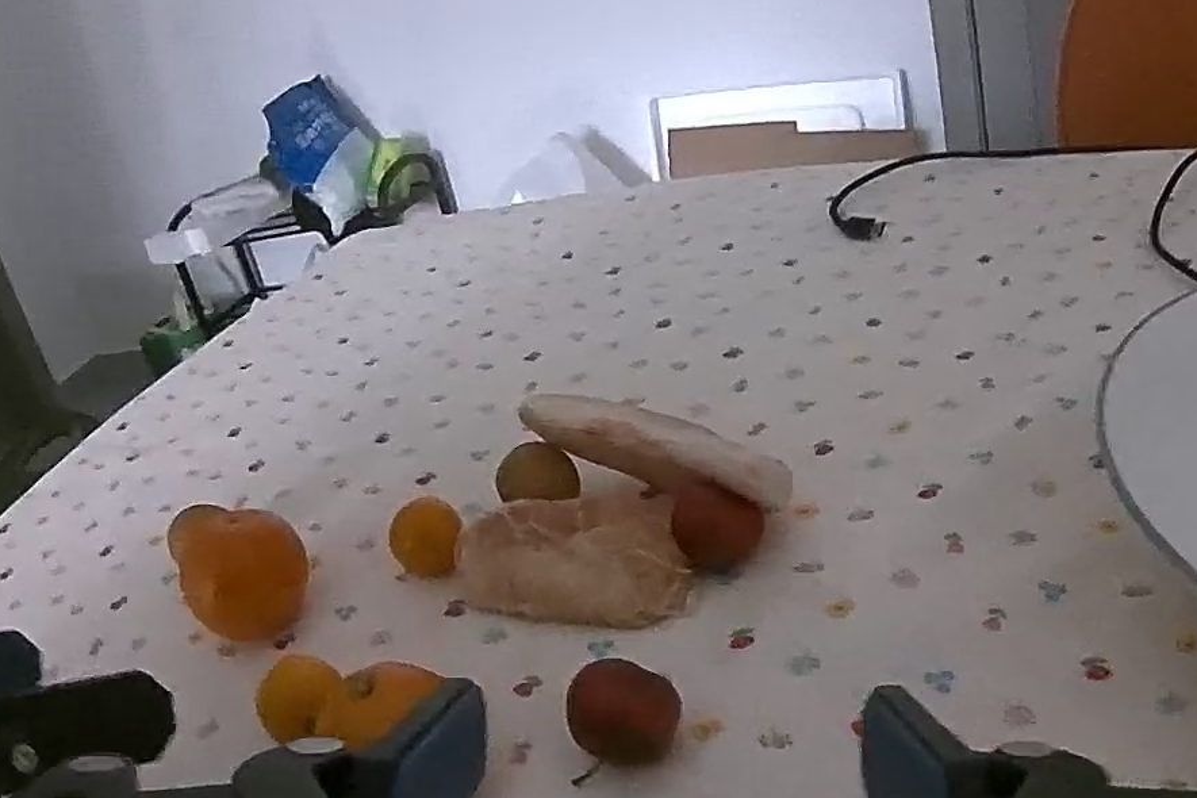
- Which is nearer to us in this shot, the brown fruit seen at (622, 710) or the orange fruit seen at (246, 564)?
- The brown fruit, it seems.
